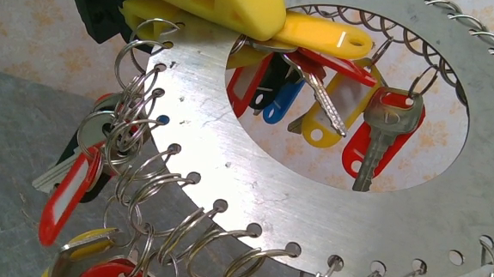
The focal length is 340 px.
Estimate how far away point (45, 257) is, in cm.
30.6
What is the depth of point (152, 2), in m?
0.13
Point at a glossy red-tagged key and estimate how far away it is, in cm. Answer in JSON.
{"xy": [355, 150], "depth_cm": 16.5}
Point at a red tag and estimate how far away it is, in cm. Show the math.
Pixel: (242, 87)
Edges: (232, 74), (257, 87)
Apparent size = √((257 - 232)² + (87 - 74)²) = 28 px
Physical size ≈ 1.3 cm
Distance = focal length × physical size / apparent size = 340 × 1.3 / 28 = 15.8 cm
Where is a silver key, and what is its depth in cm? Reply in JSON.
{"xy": [389, 122], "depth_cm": 14.5}
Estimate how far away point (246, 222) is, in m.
0.09
